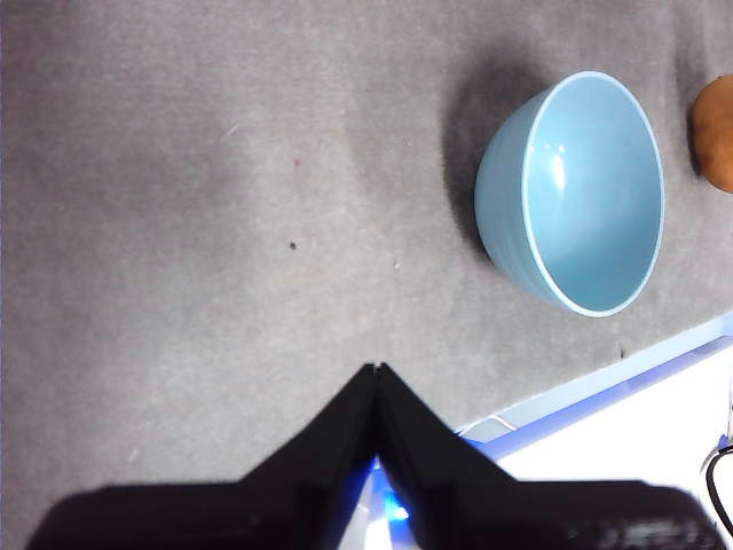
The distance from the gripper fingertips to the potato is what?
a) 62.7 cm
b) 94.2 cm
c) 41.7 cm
c
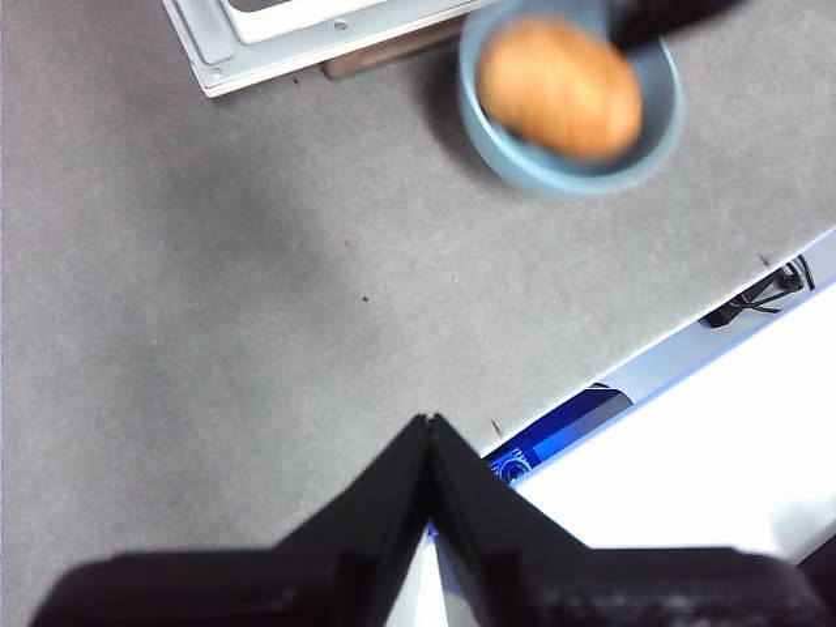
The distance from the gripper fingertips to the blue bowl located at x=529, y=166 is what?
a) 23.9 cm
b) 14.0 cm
a
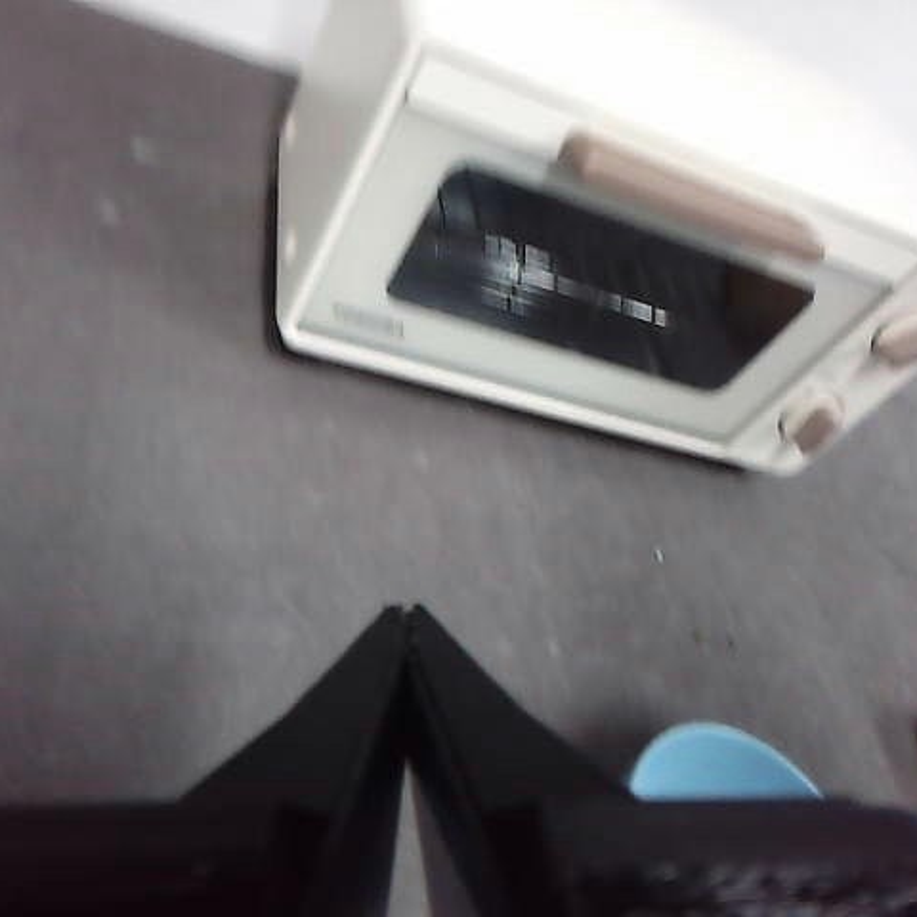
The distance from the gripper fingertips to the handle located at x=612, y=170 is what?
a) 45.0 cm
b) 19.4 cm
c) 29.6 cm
c
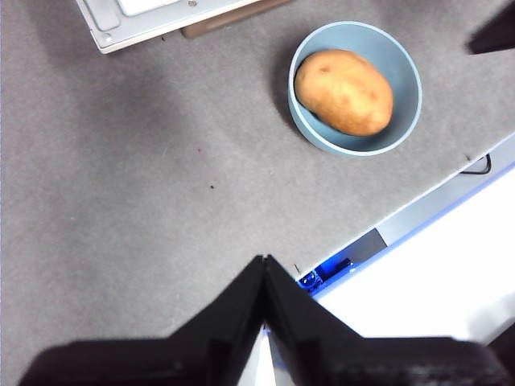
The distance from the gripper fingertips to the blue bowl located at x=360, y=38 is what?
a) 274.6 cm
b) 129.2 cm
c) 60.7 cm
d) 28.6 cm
d
